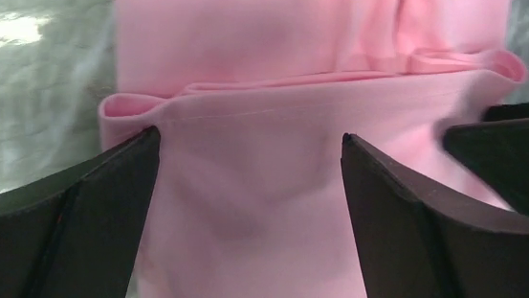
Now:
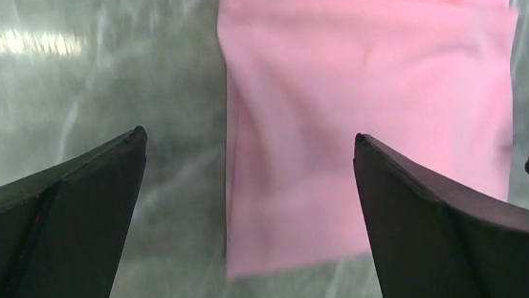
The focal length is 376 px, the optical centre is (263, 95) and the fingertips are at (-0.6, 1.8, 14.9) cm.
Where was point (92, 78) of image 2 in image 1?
out of view
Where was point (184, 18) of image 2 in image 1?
[54, 148]
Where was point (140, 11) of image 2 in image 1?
out of view
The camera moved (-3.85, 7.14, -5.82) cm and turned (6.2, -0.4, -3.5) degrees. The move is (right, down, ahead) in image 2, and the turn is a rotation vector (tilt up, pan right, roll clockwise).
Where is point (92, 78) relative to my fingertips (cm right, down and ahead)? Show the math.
In image 1: out of view, so can't triangulate
Depth by eye ≈ 18.2 cm
Right of the camera = (x − centre x) × depth ÷ focal length = (92 − 263) × 18.2 ÷ 376 = -8.3 cm
Down from the camera = (y − centre y) × depth ÷ focal length = (78 − 95) × 18.2 ÷ 376 = -0.8 cm
Offset = (right, down, depth) − fingertips = (-8.3, -0.8, 18.2) − (-0.6, 1.8, 14.9) = (-7.7, -2.6, 3.3) cm
Between the fingers? no
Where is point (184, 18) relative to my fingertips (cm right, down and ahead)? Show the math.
In image 1: (54, 148)
Lens distortion: small
With the camera's turn undone = (54, 148) rotated by (-6.2, 0.4, 3.5) degrees = (49, 177)
Disparity in y = 177 − 18 = 159 px
Pixels from centre = 177 − 95 = 82 px
Depth = (focal length × move down − pixels from centre × move ahead) ÷ disparity = (376 × 7.14 − 82 × (-5.82)) ÷ 159 = (2684.64 − (-477.24)) ÷ 159 = 3161.88 ÷ 159 = 19.9 cm
Right of the camera = (x − centre x) × depth ÷ focal length = (184 − 263) × 19.9 ÷ 376 = -4.2 cm
Down from the camera = (y − centre y) × depth ÷ focal length = (18 − 95) × 19.9 ÷ 376 = -4.1 cm
Offset = (right, down, depth) − fingertips = (-4.2, -4.1, 19.9) − (-0.6, 1.8, 14.9) = (-3.6, -5.9, 5.0) cm
Between the fingers? no
